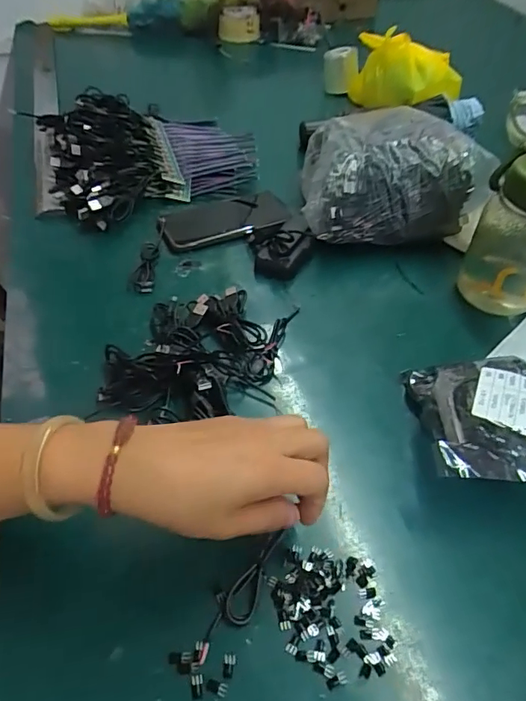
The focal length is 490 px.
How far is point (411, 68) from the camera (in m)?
0.731
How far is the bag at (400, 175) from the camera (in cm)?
60.0
